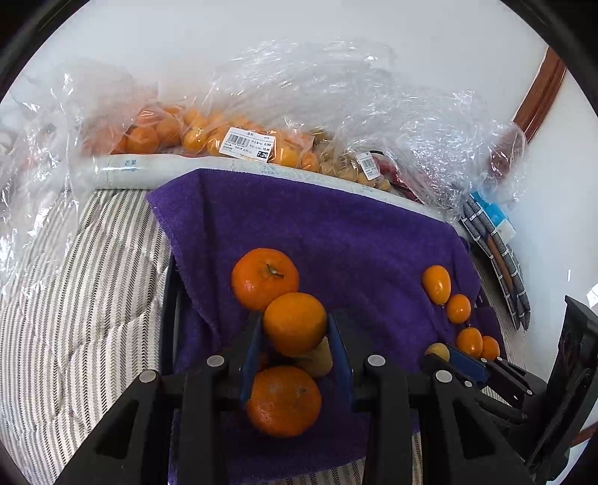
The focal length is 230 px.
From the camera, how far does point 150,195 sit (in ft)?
0.464

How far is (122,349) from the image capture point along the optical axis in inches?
4.24

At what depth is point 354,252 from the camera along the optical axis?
8.32 inches

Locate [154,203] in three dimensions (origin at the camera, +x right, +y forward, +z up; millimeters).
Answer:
(-98, 135, 39)

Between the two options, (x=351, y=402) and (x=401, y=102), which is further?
(x=401, y=102)

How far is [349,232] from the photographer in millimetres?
222

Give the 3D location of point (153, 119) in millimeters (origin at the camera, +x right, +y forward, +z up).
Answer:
(-171, 198, 167)

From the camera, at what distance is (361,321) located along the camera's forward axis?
0.560 ft

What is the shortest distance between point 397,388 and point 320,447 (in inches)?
3.50

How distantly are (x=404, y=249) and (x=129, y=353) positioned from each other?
27.3cm

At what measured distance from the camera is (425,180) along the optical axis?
0.911 ft

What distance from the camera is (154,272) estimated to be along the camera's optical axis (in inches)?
5.76

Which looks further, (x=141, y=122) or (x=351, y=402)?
(x=141, y=122)

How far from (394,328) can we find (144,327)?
0.192 m

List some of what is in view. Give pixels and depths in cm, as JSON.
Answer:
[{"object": "mandarin", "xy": [295, 324], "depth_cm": 10.5}]

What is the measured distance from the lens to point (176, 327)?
0.110 m

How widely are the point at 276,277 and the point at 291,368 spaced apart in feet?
0.171

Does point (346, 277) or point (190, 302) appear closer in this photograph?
point (190, 302)
